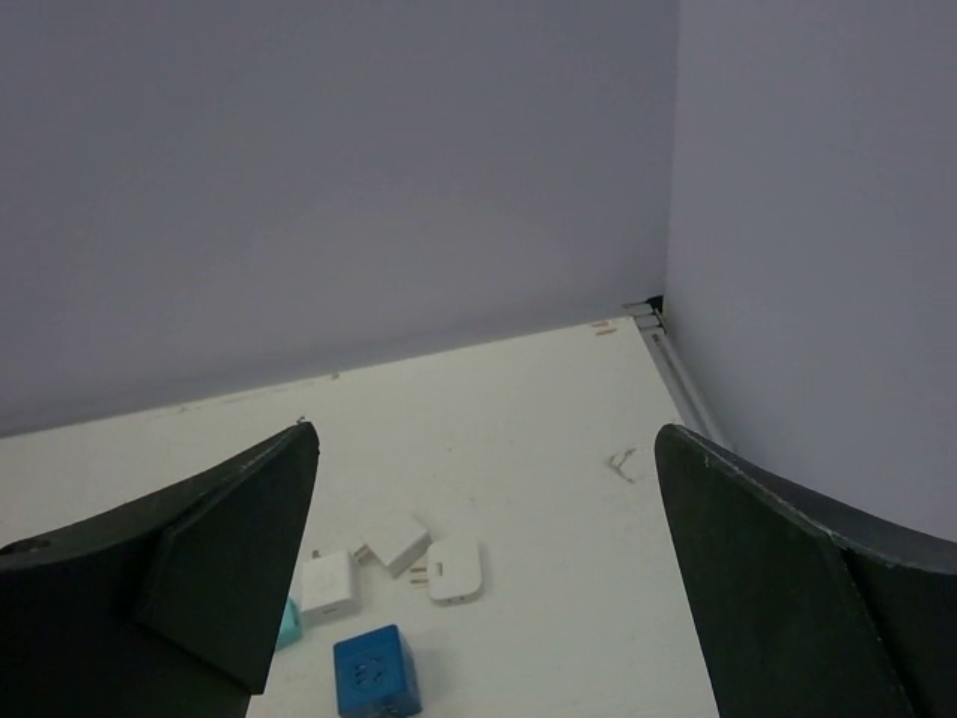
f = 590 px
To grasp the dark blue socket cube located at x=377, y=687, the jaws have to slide left.
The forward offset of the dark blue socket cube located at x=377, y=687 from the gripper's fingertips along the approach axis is 0.9 inches.
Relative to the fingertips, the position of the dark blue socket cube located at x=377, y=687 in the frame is lower.
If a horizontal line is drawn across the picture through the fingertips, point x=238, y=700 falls below it.
